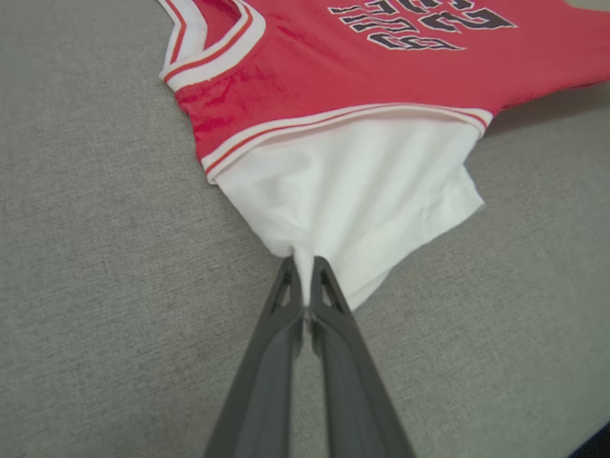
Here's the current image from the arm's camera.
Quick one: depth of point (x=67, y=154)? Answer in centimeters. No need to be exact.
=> Approximately 18 cm.
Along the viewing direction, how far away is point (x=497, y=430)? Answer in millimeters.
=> Approximately 154 mm.
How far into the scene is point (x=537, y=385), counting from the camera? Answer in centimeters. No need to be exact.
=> Approximately 17 cm.
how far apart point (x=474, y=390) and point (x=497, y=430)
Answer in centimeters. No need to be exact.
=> Approximately 2 cm.
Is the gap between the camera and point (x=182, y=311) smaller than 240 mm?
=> Yep.
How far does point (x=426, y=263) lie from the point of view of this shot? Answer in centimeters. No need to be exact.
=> Approximately 18 cm.
